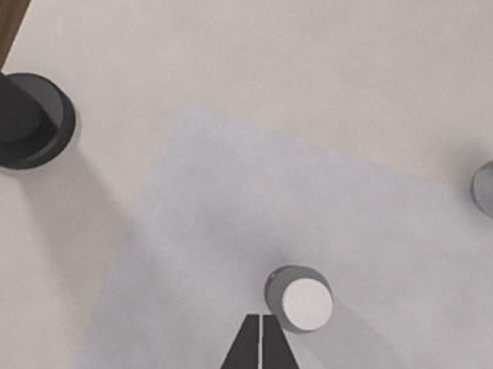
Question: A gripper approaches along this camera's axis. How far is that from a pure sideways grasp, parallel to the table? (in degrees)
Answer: 79

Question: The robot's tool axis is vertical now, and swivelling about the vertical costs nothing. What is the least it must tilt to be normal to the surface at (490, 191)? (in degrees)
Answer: 0

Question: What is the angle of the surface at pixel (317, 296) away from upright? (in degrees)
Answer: 90

